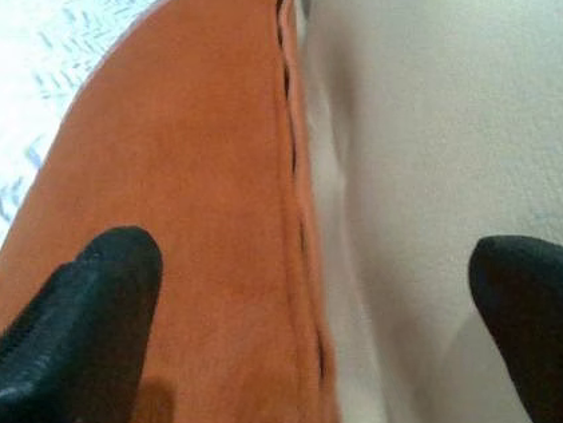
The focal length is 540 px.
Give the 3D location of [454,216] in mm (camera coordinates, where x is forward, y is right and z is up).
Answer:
(143, 46, -1)

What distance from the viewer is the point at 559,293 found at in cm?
7.8

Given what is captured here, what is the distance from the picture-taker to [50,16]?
63.0 centimetres

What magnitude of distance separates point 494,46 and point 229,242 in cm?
9.7

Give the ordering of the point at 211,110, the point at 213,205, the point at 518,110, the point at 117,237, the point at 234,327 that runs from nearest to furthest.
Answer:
the point at 117,237 → the point at 518,110 → the point at 234,327 → the point at 213,205 → the point at 211,110

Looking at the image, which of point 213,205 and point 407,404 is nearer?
point 407,404

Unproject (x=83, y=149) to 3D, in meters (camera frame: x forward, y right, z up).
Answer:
(0.218, -0.080, 0.025)

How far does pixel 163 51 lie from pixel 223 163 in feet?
0.295

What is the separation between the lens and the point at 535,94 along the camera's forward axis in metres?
0.124

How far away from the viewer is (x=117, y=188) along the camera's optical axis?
0.625 ft

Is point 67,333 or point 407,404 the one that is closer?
point 67,333

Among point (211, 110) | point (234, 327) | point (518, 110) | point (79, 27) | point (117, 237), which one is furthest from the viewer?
point (79, 27)

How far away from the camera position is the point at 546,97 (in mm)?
121

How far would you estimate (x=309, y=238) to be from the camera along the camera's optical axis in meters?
0.190

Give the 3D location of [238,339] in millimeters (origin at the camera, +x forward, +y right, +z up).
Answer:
(150, -12, -36)

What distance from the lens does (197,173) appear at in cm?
19.8

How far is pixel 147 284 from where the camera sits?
98mm

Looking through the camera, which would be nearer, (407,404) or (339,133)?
(407,404)

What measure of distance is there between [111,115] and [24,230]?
0.057 meters

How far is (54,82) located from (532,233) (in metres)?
0.529

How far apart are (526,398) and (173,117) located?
17.2 cm

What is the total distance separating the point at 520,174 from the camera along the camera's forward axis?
124 mm

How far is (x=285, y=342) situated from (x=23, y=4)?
63.7 cm
